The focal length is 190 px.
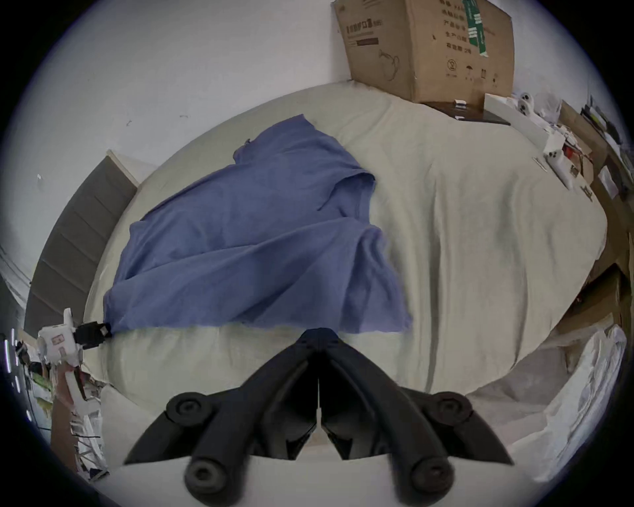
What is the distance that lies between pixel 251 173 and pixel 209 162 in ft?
0.875

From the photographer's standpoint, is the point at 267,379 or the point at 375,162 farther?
the point at 375,162

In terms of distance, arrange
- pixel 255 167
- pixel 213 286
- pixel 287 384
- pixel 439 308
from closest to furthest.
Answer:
1. pixel 287 384
2. pixel 439 308
3. pixel 213 286
4. pixel 255 167

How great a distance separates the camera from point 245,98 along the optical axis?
715 mm

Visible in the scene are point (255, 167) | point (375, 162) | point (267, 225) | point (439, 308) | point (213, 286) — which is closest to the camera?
point (439, 308)

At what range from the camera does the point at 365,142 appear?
0.290 meters

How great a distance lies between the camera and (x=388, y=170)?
237 millimetres

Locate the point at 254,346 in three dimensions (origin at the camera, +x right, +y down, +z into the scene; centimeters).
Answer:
(-6.1, 9.1, 16.3)

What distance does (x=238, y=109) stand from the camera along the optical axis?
0.752 m

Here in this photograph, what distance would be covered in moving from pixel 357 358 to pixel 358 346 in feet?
0.248

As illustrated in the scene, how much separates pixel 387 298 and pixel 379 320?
2.1cm

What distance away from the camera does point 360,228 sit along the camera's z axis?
18.7 cm

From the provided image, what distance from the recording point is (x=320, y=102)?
1.625ft

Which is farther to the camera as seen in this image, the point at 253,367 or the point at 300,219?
the point at 300,219

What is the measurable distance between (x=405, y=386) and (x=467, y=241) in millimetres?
155

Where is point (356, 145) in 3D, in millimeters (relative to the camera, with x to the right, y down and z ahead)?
(69, -188, 288)

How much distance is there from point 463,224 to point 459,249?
3.6 cm

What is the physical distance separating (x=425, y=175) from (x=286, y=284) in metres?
0.229

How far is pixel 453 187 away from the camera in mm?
196

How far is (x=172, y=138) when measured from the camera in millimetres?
749

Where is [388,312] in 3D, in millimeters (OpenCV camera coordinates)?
(61, 49, 147)

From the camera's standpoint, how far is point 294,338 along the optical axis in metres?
0.159

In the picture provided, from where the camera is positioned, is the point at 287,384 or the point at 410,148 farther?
the point at 410,148
